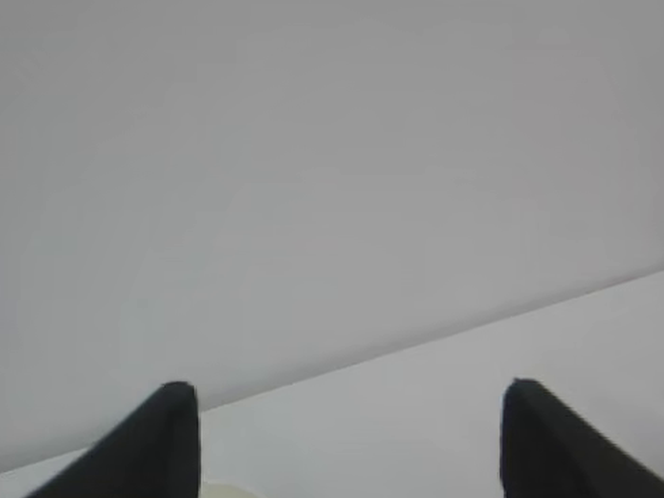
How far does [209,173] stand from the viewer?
525 mm

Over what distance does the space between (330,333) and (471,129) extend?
242mm

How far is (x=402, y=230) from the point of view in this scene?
652 millimetres

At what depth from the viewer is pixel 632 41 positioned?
0.676 meters

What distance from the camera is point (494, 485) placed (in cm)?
54.4

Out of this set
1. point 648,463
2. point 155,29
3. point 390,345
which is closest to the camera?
point 155,29

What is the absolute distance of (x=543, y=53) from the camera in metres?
0.629

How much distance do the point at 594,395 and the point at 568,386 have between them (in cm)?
2.5

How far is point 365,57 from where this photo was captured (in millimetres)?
541

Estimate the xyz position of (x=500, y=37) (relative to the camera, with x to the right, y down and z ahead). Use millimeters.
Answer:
(149, -187, 595)

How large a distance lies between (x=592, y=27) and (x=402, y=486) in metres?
0.458

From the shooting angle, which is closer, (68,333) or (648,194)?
(68,333)

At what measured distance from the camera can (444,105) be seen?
603 millimetres

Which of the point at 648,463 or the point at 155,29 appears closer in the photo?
the point at 155,29

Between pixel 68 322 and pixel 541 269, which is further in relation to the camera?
pixel 541 269

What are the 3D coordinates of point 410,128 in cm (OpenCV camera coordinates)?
(7.0, -10.8, 59.7)

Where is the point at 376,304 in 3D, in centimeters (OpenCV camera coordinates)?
(4.6, 5.7, 68.6)

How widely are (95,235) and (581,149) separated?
50.2 cm

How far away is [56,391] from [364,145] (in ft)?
1.084

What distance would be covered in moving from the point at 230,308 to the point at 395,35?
273 mm

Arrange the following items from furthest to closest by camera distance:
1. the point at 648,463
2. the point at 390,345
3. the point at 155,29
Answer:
the point at 390,345 > the point at 648,463 > the point at 155,29

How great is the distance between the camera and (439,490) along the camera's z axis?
1.767ft

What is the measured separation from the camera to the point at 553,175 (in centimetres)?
71.7
